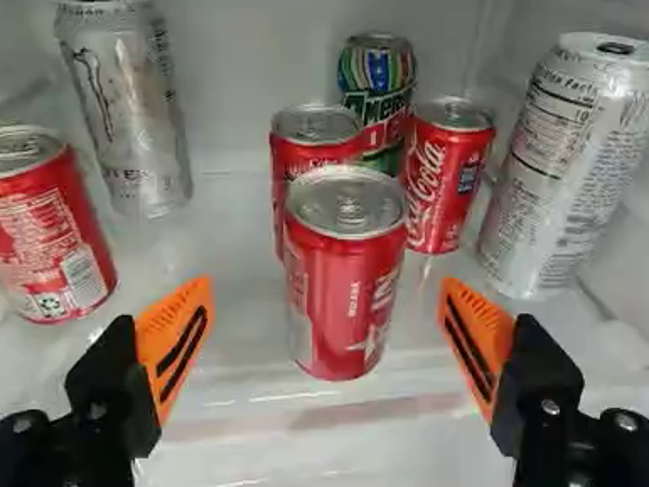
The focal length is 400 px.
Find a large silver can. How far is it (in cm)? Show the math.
Position in the image: (575, 171)
Endpoints: (495, 289), (629, 38)
Span in the image = √((629 - 495)² + (289 - 38)²) = 285 px
Real span ≈ 16.1 cm
Depth = focal length × real span / span in the image = 400 × 16.1 / 285 = 22.6 cm
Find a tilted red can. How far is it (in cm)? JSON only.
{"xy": [34, 236], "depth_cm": 20.1}
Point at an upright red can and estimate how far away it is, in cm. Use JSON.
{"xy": [344, 283], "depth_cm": 17.2}
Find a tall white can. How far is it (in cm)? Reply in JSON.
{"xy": [128, 113], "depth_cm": 26.5}
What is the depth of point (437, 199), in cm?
27.3
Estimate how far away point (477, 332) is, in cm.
14.7
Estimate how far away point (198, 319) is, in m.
0.17
